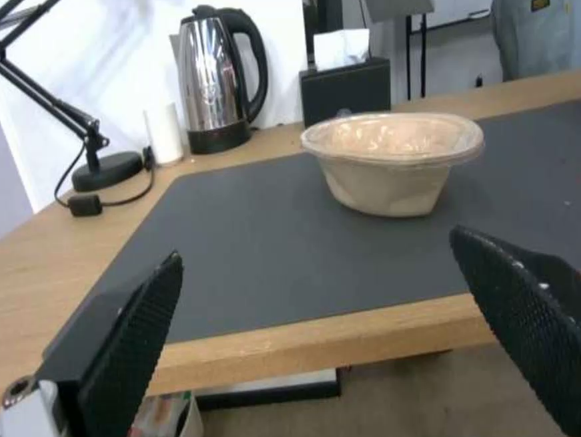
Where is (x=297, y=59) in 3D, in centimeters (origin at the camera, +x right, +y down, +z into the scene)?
(1.7, -27.7, 76.5)

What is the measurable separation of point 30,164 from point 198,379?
35.24 inches

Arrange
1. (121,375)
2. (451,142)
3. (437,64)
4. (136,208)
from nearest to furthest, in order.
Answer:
(121,375), (451,142), (136,208), (437,64)

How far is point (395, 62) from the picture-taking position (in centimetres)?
234.1

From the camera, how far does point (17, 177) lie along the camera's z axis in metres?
0.859

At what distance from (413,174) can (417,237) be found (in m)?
0.044

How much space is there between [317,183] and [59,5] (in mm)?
707

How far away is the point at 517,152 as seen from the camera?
1.353 ft

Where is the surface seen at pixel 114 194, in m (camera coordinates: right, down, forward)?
(-0.312, -0.032, 0.581)

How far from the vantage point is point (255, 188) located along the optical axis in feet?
1.565

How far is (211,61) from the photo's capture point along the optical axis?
64.4cm

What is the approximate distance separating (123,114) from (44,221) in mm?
342

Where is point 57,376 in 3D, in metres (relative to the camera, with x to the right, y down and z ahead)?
(-0.049, 0.025, 0.069)

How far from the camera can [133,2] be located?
28.83 inches

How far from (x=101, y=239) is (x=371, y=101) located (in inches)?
20.87

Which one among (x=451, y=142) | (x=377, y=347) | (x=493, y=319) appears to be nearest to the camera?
(x=493, y=319)

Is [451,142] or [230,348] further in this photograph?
[451,142]

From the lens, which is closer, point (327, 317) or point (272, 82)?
point (327, 317)

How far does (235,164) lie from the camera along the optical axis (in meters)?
0.594

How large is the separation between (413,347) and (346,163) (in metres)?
0.146

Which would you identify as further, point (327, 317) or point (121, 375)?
point (327, 317)

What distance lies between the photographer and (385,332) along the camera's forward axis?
21.9 centimetres

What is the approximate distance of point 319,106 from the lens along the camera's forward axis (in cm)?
68.3
